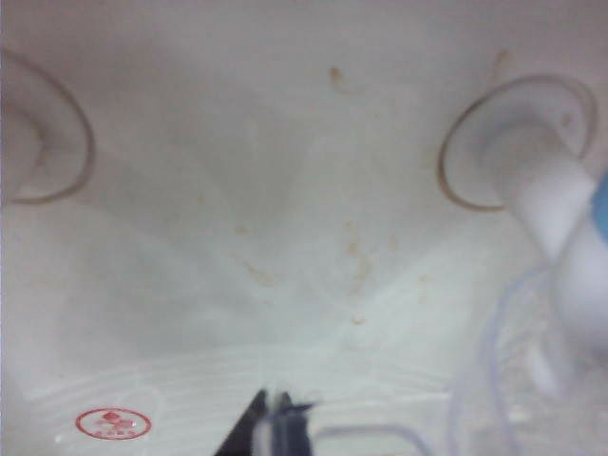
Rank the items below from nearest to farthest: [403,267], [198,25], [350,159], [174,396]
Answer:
1. [198,25]
2. [350,159]
3. [403,267]
4. [174,396]

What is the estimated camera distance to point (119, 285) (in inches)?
4.27

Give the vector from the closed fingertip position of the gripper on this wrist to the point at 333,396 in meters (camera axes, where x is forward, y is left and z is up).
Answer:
(0.062, -0.017, -0.023)

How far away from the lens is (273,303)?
0.398 ft

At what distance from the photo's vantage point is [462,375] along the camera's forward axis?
0.16 meters

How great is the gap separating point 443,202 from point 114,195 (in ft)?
0.25

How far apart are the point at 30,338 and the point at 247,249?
6.5 centimetres

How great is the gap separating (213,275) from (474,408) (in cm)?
12.1

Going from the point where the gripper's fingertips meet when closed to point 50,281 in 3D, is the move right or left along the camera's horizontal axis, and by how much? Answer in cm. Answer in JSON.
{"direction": "left", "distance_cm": 5.4}

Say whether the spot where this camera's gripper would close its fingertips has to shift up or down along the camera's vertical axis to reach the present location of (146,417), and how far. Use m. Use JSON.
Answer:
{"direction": "down", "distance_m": 0.027}

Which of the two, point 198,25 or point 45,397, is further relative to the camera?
point 45,397

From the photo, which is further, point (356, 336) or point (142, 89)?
point (356, 336)

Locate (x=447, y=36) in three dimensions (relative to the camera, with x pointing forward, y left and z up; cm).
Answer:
(7.9, -2.5, 3.5)

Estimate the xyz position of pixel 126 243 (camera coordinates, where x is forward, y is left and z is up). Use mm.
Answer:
(100, 43, -3)

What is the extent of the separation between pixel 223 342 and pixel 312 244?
4.5cm

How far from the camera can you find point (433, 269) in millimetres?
121

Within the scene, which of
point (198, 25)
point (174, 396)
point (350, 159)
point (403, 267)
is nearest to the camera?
point (198, 25)

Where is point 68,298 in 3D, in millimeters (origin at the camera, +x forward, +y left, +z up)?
(109, 61, -17)

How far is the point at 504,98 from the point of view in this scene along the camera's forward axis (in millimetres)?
88

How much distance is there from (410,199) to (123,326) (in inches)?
3.29

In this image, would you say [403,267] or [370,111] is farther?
[403,267]

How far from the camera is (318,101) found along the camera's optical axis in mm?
84

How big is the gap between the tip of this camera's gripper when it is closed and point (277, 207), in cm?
4.3

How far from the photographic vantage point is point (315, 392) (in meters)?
0.15

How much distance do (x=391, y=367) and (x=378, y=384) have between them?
0.01 m

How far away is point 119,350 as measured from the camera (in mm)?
125

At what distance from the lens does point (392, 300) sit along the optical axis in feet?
0.42
